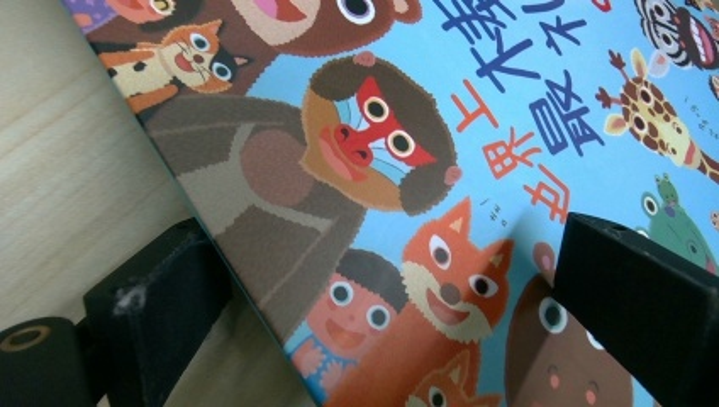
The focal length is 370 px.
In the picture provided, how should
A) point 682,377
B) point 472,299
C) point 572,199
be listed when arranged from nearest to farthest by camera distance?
point 682,377
point 472,299
point 572,199

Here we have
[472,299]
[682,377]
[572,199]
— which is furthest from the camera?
[572,199]

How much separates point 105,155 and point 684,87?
22.9 cm

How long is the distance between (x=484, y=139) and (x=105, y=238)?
101mm

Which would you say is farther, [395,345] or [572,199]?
[572,199]

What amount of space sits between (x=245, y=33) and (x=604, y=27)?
0.480ft

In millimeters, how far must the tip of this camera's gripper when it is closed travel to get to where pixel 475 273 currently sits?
32

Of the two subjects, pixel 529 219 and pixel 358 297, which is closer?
pixel 358 297

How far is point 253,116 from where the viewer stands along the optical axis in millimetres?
76

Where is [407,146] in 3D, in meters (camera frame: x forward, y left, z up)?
(0.088, -0.012, 0.014)

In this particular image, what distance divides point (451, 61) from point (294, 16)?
0.04 meters

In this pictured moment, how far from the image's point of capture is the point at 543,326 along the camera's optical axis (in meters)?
0.09

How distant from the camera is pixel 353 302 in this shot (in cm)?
7.5

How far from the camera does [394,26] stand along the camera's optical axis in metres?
0.10

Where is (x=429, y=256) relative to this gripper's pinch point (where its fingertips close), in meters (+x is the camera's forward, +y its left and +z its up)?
(-0.029, -0.006, -0.006)

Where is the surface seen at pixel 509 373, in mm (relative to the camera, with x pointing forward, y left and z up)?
(84, -35, -39)

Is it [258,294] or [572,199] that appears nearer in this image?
[258,294]

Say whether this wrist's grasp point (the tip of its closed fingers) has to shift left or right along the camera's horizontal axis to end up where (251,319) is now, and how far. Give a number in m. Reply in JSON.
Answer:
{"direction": "left", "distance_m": 0.039}

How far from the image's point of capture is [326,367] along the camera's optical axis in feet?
0.23

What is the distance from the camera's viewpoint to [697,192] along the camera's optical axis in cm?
14.5

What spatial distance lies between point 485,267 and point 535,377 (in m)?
0.03

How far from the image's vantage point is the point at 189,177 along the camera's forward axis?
0.226 feet

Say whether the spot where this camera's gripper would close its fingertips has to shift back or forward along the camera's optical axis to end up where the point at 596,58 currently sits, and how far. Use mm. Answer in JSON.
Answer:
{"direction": "forward", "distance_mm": 25}

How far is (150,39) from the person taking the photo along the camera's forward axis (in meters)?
0.07

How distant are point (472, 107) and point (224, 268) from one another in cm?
7.5

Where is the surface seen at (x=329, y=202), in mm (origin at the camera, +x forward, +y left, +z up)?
(78, 6, 0)

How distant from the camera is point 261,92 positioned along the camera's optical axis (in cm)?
7.8
